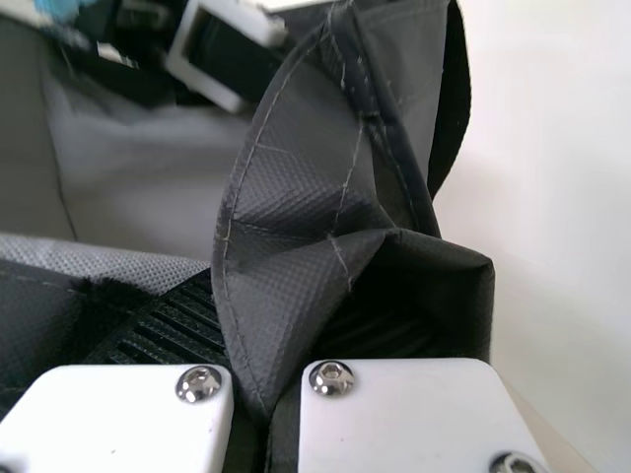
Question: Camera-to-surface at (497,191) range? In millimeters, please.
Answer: 351 mm

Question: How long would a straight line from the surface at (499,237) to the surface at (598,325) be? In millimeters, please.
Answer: 102 mm

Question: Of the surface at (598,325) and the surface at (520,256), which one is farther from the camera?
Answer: the surface at (520,256)

